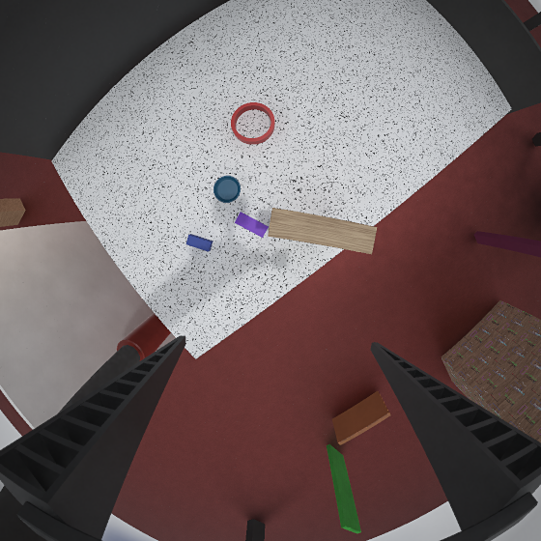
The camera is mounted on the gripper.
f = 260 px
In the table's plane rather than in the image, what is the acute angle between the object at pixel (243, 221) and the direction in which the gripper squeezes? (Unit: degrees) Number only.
26

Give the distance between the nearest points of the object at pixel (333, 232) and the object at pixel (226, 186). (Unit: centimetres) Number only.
8

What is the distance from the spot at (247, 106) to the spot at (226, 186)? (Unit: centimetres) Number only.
18

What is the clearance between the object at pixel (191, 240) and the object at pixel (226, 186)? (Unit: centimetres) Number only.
9

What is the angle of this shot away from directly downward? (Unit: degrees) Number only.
12

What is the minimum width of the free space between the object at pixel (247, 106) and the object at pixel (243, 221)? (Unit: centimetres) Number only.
15

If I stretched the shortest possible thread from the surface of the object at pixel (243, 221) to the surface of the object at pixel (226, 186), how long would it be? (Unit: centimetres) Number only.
3

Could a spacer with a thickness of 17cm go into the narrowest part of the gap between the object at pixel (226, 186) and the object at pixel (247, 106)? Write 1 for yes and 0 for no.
0

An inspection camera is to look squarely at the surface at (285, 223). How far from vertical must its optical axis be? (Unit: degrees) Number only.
0

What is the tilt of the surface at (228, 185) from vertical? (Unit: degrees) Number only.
89

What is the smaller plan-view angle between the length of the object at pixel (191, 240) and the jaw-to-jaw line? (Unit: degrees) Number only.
15

